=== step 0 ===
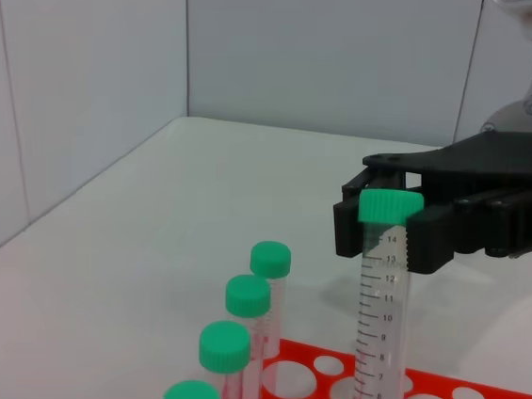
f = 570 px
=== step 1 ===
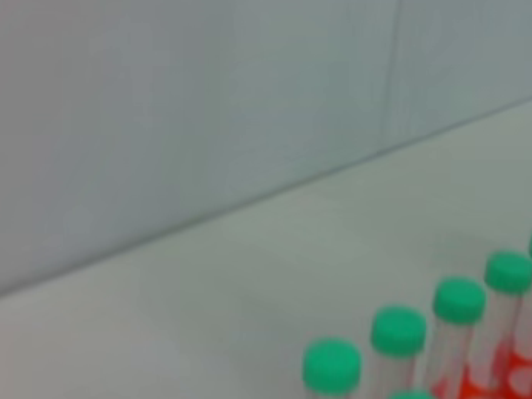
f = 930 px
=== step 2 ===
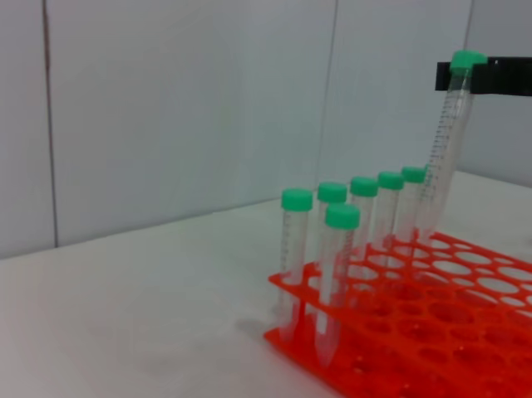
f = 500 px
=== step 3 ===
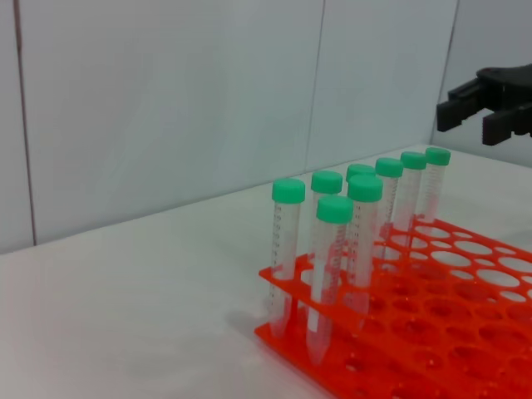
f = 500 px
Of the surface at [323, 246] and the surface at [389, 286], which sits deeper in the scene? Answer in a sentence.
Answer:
Checking the surface at [323, 246] against the surface at [389, 286], the farther from the camera turns out to be the surface at [389, 286].
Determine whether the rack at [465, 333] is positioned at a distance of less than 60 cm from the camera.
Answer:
yes
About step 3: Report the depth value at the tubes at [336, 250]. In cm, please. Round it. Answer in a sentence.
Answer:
Along the camera's viewing axis, the tubes at [336, 250] are 29 cm out.
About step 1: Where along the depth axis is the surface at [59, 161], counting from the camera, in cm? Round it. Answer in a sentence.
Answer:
The z-distance from the camera to the surface at [59, 161] is 54 cm.
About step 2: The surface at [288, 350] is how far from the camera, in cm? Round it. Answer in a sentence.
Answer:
The camera sees the surface at [288, 350] at a depth of 35 cm.
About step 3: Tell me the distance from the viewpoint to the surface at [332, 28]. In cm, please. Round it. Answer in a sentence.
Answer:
Judging by eye, the surface at [332, 28] is 70 cm from the camera.
